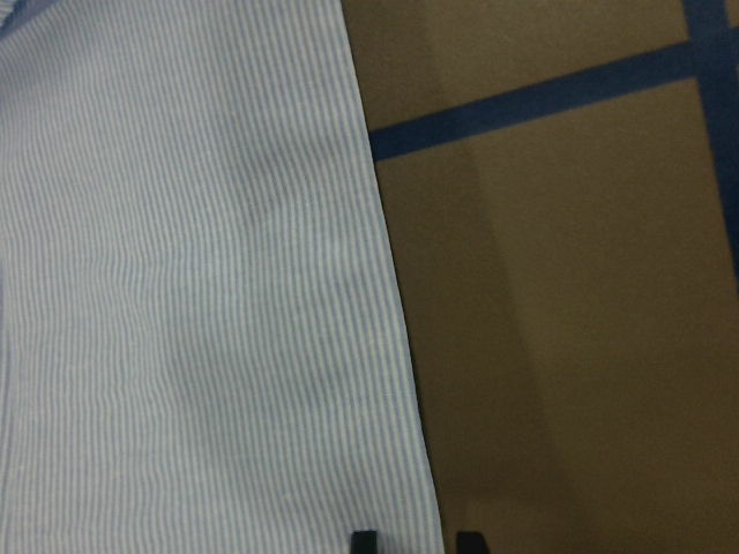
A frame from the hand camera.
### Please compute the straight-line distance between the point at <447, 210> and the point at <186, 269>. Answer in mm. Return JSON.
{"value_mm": 93}

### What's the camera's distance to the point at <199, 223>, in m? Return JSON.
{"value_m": 0.185}

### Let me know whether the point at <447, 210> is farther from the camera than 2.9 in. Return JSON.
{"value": true}

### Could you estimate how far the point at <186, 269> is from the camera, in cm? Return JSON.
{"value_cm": 18.7}

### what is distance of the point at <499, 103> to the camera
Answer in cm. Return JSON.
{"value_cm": 16.0}

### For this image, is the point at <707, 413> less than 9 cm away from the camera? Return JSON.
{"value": false}

